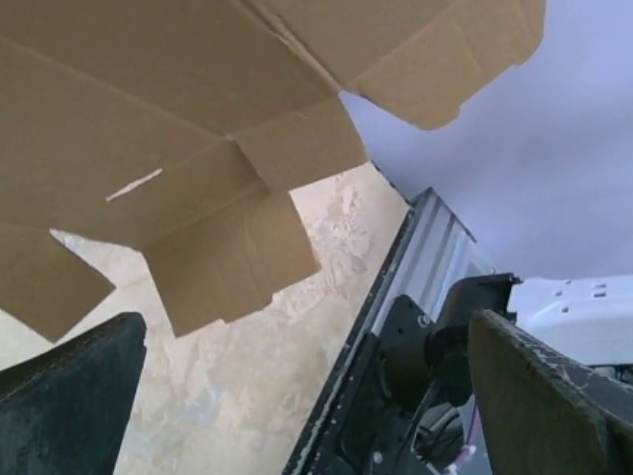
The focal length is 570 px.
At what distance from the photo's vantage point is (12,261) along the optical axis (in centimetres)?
23.3

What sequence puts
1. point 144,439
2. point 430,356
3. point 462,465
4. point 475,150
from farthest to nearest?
1. point 475,150
2. point 462,465
3. point 430,356
4. point 144,439

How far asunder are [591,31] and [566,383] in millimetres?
589

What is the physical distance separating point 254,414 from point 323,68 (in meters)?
0.32

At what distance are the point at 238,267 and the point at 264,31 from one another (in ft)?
0.47

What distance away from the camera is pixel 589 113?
2.048 feet

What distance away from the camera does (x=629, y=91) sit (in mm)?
593

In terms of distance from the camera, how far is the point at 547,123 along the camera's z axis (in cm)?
64.9

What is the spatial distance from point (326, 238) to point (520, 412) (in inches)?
18.71

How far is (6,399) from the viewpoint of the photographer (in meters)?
0.09

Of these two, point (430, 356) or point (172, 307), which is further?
point (430, 356)

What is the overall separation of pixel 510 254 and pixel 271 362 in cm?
43.4

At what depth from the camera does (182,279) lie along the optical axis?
283 mm

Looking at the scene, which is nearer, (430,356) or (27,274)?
(27,274)

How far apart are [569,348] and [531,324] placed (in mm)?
31

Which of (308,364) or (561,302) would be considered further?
(308,364)

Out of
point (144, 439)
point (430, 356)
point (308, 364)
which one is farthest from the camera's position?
point (308, 364)

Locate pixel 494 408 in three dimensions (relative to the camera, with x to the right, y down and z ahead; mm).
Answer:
(40, 38, 125)

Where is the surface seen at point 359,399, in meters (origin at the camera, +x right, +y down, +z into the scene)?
(0.038, 0.141, 0.498)

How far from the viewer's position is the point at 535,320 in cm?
40.8

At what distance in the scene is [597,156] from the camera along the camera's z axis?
0.65 m

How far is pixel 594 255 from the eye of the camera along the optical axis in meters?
0.72

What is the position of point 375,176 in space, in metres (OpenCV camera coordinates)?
(0.073, -0.074, 0.695)
